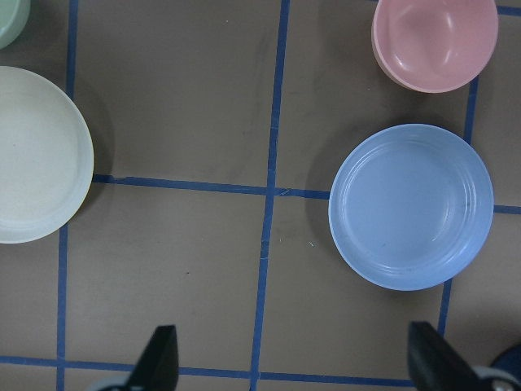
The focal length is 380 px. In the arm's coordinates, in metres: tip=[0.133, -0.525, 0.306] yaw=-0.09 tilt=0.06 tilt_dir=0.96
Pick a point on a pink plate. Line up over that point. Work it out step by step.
Pink plate: pixel (433, 45)
Spot straight below the gripper: (266, 231)
Gap right in the picture ~ 0.205 m
Gap up in the picture ~ 0.221 m
Picture right, in the arm's axes = (cos(yaw), sin(yaw)) = (cos(-0.09), sin(-0.09)) = (0.996, -0.090)
Picture up, in the arm's axes = (-sin(yaw), cos(yaw)) = (0.090, 0.996)
Move = gap right * picture right + gap up * picture up = 0.205 * (0.996, -0.090) + 0.221 * (0.090, 0.996) = (0.224, 0.202) m
Target = tip + move = (0.133, -0.525) + (0.224, 0.202) = (0.357, -0.323) m
Distance to move = sqrt(0.224**2 + 0.202**2) = 0.302 m
Lined up to begin with (within 0.02 m)? 0.302 >= 0.02, so no
